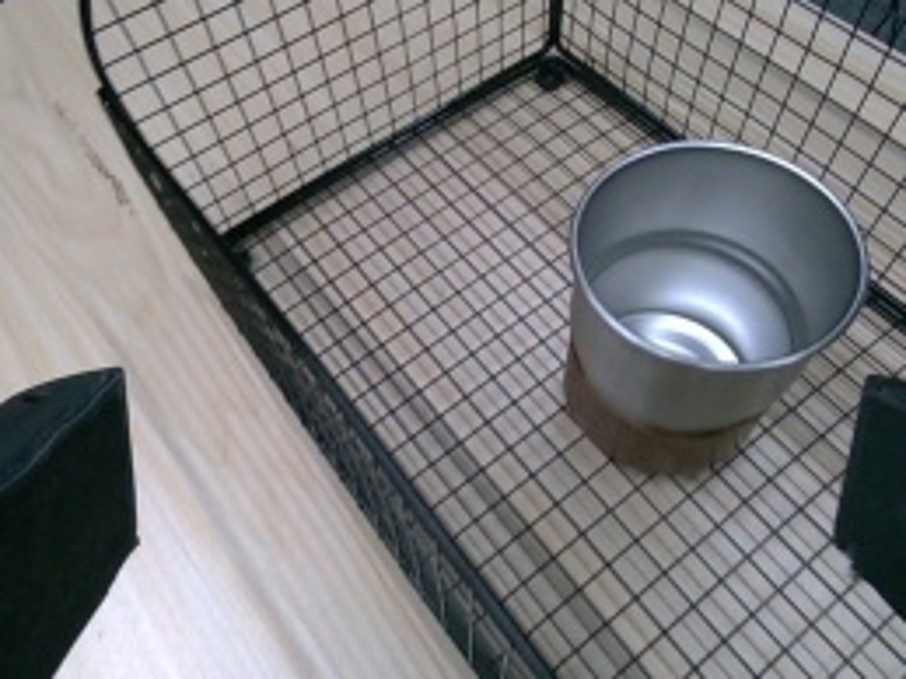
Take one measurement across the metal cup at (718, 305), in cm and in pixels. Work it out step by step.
Actual span: about 8.4 cm
Edge pixels: (718, 145), (718, 428)
Apparent span = 428 - 145 = 283 px
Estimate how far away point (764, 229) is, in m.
0.237
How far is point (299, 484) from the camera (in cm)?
28.3
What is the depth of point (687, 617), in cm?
24.4
